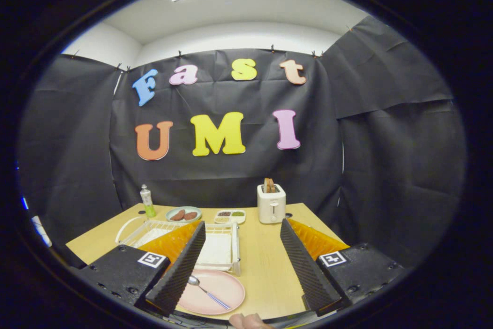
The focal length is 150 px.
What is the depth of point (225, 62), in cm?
91.2
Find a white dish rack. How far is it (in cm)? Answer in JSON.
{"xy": [219, 254], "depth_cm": 41.1}
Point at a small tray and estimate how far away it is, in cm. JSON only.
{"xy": [222, 219], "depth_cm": 69.5}
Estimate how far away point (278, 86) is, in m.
0.95
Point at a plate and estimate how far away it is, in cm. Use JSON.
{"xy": [190, 209], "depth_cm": 82.8}
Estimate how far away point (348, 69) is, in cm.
65.1
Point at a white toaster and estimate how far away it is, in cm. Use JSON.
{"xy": [270, 201], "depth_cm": 64.3}
